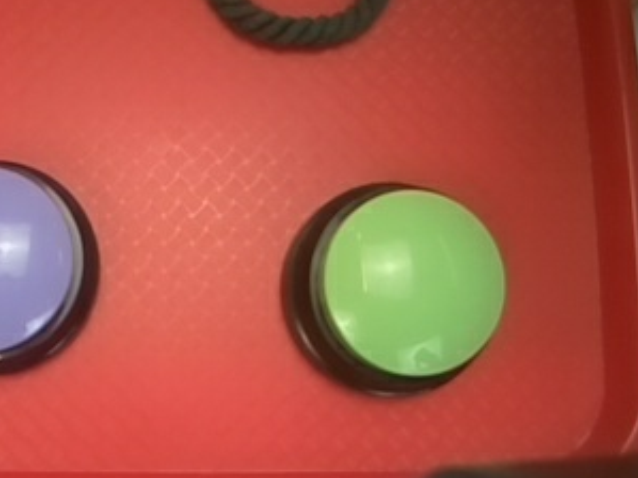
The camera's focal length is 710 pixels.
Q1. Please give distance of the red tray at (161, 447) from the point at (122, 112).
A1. Looks like 143 mm.

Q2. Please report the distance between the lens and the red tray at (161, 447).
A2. About 275 mm from the camera.

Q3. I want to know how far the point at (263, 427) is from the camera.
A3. About 288 mm.

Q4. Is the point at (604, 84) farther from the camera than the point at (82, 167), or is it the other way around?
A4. The more distant is the point at (604, 84).

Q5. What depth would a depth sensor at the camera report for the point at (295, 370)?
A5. About 296 mm.

